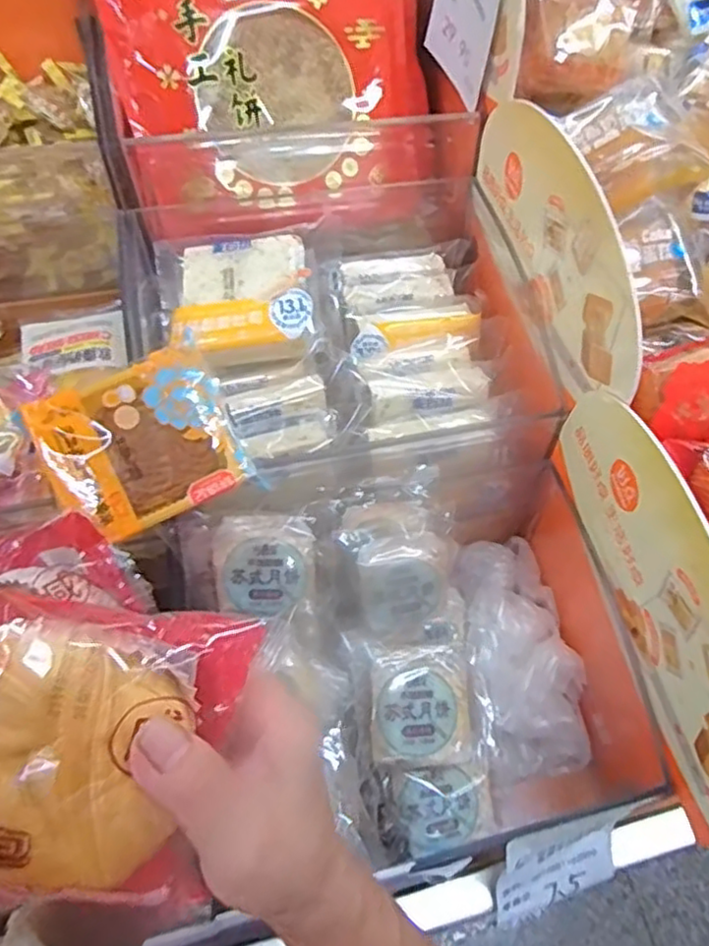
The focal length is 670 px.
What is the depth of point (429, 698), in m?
0.457
